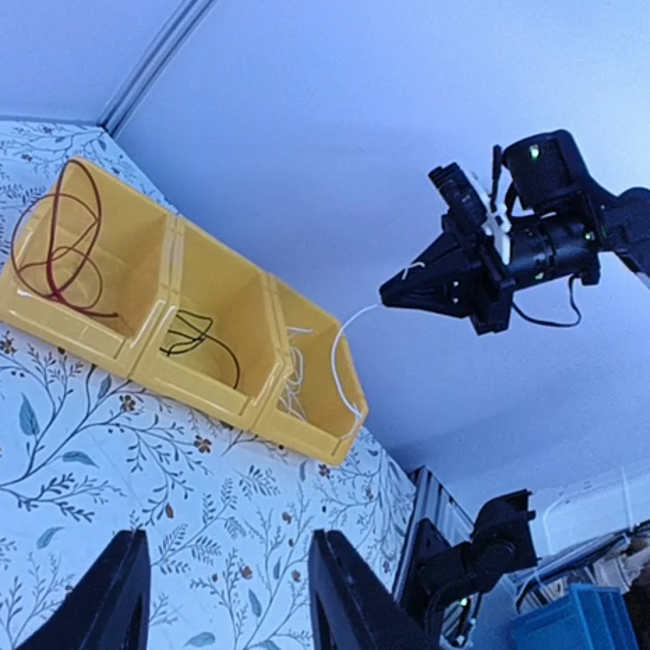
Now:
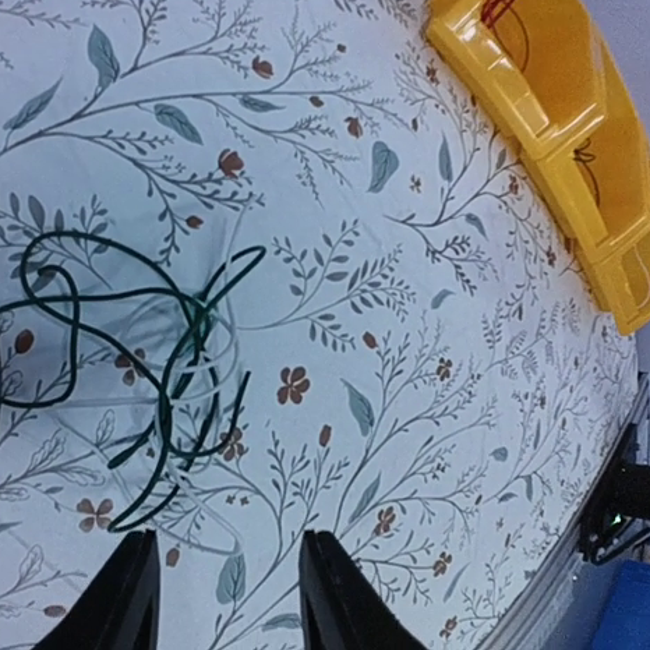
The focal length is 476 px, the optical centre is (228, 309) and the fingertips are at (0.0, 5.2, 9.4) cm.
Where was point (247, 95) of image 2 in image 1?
out of view
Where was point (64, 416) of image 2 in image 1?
out of view
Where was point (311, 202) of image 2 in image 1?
out of view
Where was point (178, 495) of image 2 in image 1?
out of view
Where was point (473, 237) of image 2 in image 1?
[77, 471]
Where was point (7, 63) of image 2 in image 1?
out of view
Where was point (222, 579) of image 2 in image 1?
out of view
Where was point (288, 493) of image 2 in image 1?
out of view
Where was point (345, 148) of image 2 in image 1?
out of view
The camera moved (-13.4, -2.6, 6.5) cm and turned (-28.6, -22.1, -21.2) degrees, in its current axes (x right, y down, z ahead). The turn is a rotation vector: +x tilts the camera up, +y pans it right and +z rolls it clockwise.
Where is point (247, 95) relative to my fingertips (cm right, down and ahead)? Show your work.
Same point in image 1: out of view, so can't triangulate
Depth: about 19.0 cm
Right of the camera: about 0.8 cm
Down from the camera: about -9.2 cm
From the fingertips = (right, down, depth) - fingertips = (0.8, -9.2, 19.0) - (0.0, 5.2, 9.4) = (0.8, -14.4, 9.6) cm
Would closing now pinch that exact spot? no
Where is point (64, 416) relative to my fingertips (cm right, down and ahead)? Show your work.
Same point in image 1: out of view, so can't triangulate
Depth: about 14.9 cm
Right of the camera: about -5.4 cm
Down from the camera: about 3.5 cm
From the fingertips = (right, down, depth) - fingertips = (-5.4, 3.5, 14.9) - (0.0, 5.2, 9.4) = (-5.4, -1.7, 5.5) cm
Would closing now pinch that exact spot? no
